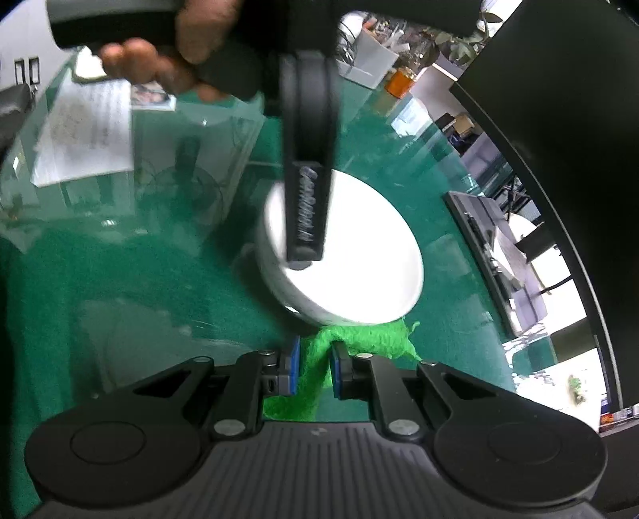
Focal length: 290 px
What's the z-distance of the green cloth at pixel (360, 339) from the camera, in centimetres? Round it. Close to 15 cm.
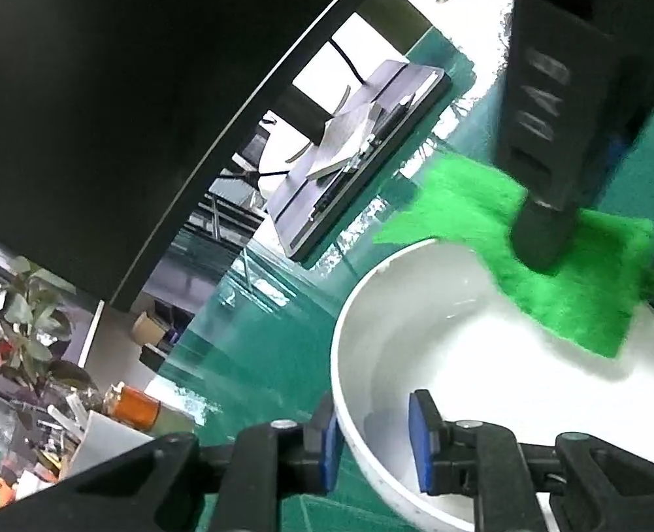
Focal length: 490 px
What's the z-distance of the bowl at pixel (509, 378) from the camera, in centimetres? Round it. Close to 16 cm.
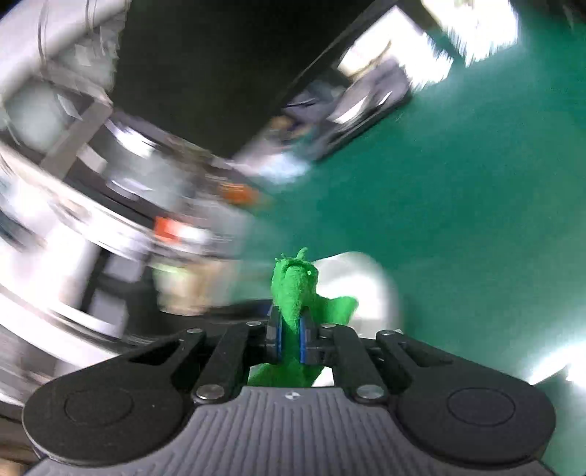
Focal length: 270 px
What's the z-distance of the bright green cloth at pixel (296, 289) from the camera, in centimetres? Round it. Close to 14 cm.
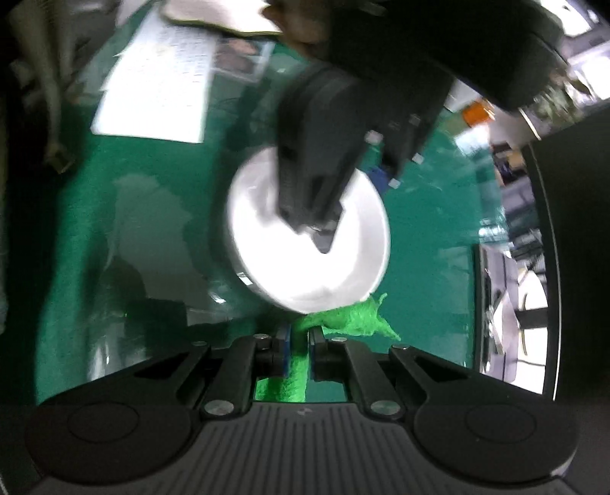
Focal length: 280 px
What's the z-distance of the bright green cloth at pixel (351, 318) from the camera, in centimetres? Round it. Close to 16 cm.
